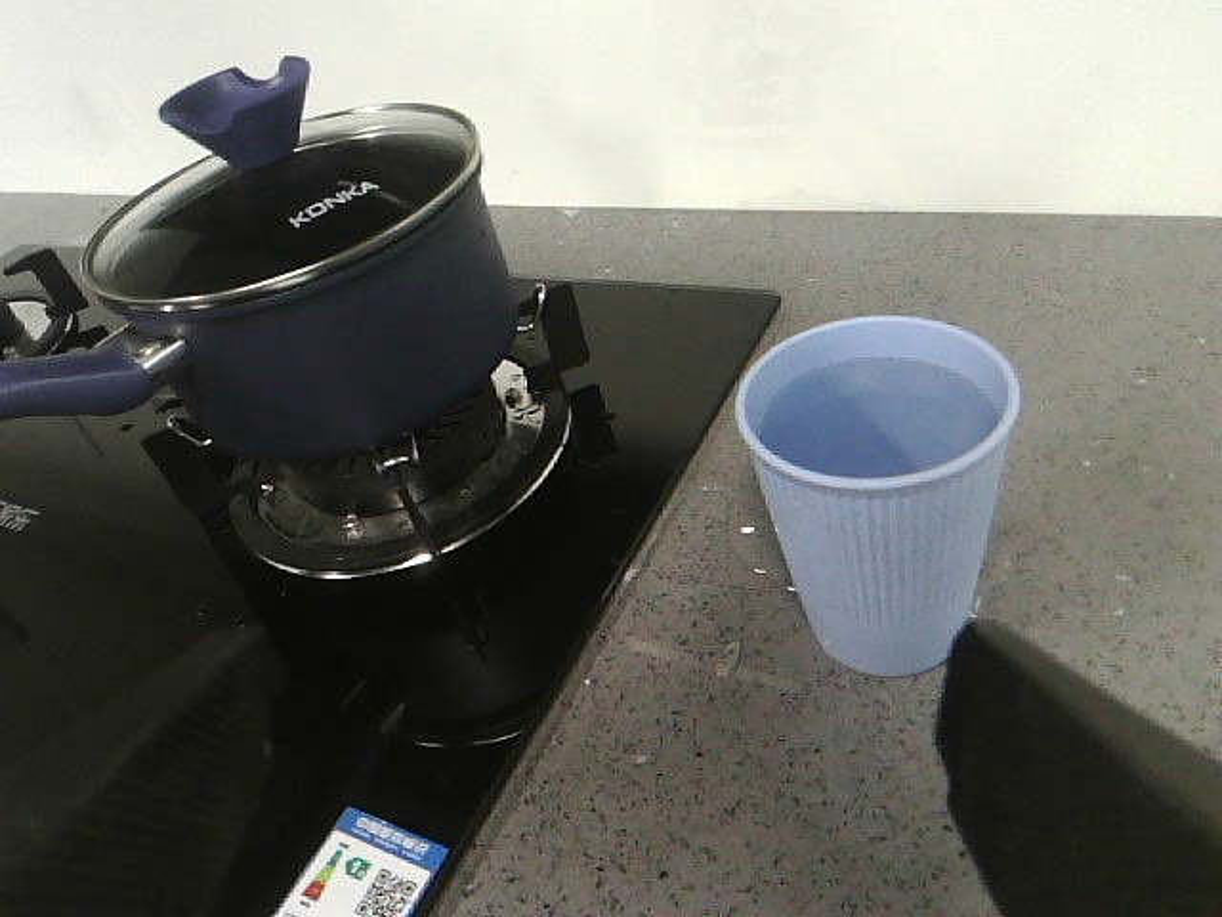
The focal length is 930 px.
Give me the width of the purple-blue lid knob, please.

Just about 4.7 centimetres.

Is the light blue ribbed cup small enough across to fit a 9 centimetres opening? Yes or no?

yes

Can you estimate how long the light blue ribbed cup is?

Best guess, 11.6 centimetres.

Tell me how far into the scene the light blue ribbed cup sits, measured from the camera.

Maybe 33.5 centimetres.

